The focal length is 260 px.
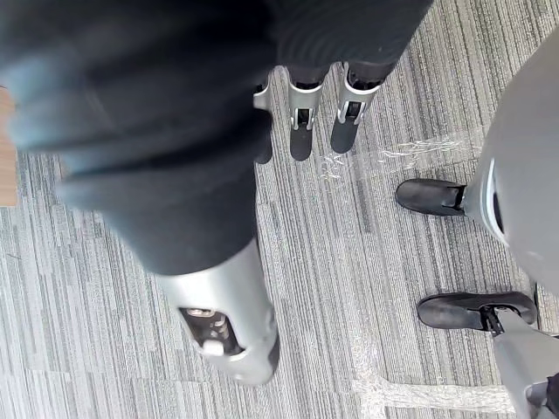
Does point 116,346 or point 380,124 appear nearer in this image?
point 380,124

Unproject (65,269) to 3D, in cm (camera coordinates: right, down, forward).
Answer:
(-74.0, 18.0, 95.8)

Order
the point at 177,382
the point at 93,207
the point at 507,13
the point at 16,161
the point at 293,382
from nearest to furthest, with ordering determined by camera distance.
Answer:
1. the point at 93,207
2. the point at 507,13
3. the point at 293,382
4. the point at 177,382
5. the point at 16,161

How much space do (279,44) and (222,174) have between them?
0.04 m

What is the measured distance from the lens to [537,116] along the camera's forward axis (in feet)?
0.46

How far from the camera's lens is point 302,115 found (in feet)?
0.51

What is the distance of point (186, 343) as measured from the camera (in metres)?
0.76

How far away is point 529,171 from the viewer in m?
0.15

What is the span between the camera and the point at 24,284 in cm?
106.5

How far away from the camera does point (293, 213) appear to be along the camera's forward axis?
0.63 m

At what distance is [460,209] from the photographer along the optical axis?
0.50 m

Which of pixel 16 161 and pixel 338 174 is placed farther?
pixel 16 161

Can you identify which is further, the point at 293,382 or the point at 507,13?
the point at 293,382

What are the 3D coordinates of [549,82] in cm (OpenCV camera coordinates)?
(14.4, -7.1, 13.3)

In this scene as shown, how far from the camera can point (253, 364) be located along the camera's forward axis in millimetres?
79

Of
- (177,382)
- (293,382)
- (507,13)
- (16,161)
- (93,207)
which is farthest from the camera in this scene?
(16,161)

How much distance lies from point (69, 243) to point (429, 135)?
1.14 meters

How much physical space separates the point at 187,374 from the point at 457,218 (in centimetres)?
79.3

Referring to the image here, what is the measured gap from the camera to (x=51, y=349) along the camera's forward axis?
101.2 cm

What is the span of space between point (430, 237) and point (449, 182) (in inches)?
4.53

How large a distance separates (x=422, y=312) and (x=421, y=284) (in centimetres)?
5.8

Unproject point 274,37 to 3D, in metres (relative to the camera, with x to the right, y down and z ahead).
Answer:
(0.001, -0.041, 0.060)

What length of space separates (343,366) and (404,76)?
0.64 metres
